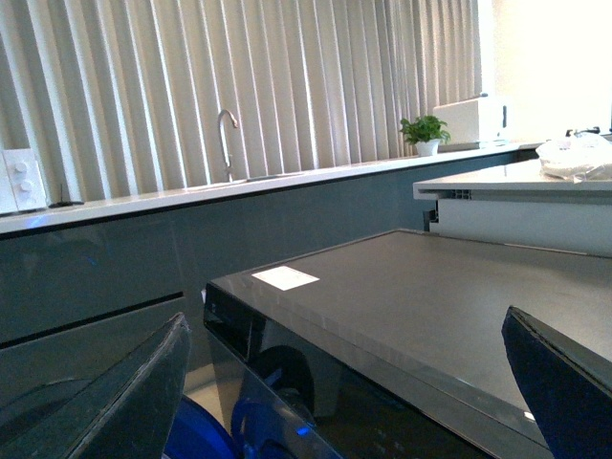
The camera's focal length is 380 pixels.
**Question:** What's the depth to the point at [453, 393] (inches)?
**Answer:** approximately 12.3 inches

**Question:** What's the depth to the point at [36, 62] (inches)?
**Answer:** approximately 65.9 inches

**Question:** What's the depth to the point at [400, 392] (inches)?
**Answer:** approximately 12.7 inches

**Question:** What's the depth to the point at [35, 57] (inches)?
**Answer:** approximately 65.7 inches

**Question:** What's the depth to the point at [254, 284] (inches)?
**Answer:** approximately 26.2 inches

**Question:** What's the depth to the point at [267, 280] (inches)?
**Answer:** approximately 26.7 inches

